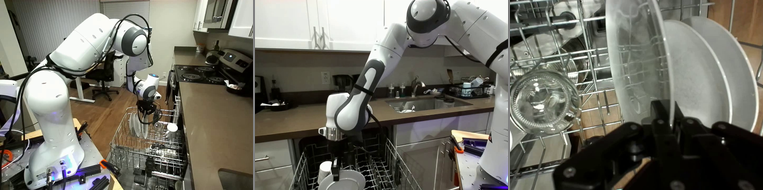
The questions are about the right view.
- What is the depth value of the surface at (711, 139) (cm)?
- Close to 10.1 centimetres.
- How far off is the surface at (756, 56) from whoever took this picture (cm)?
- Close to 109.8 centimetres.
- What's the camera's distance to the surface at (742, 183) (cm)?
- Around 7.1 centimetres.
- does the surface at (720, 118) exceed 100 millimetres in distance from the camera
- Yes.
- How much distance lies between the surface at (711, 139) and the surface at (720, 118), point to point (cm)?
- ~14.5 centimetres
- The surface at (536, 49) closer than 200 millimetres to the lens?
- No.
